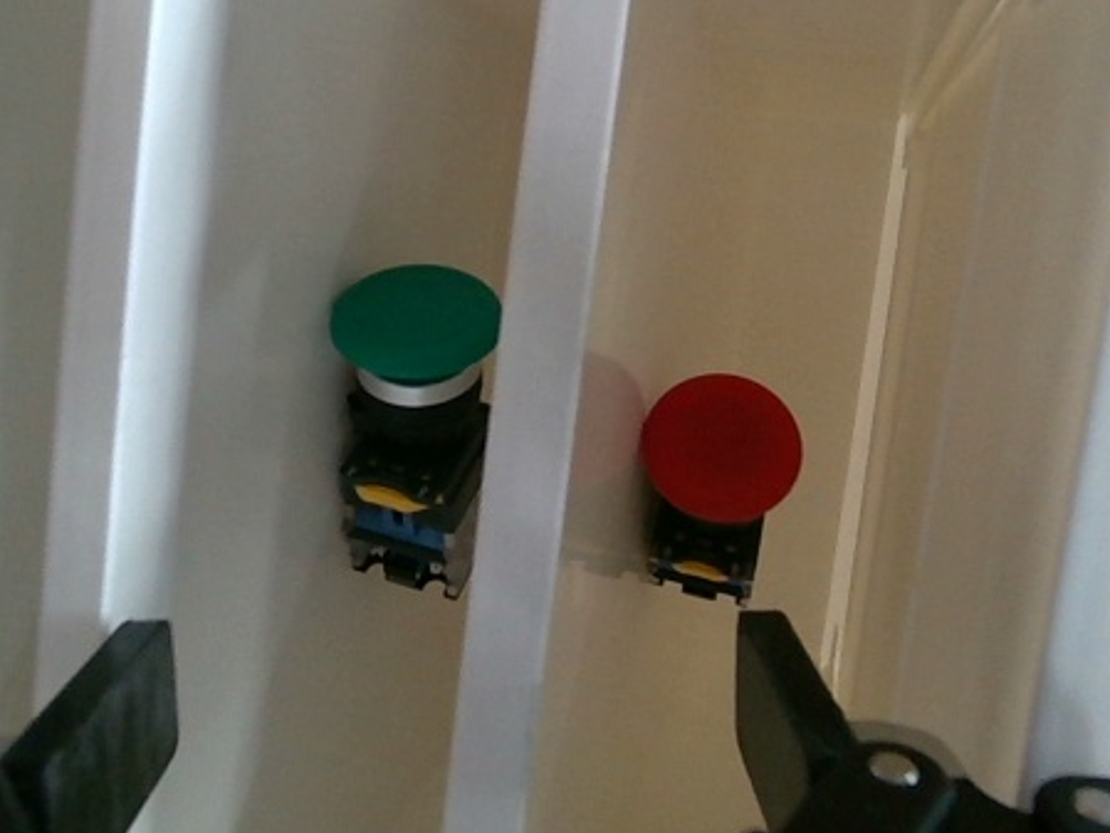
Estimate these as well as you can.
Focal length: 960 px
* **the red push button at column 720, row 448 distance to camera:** 23.1 cm.
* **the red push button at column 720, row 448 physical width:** 3.6 cm.
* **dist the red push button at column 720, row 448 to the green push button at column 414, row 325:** 8.1 cm.
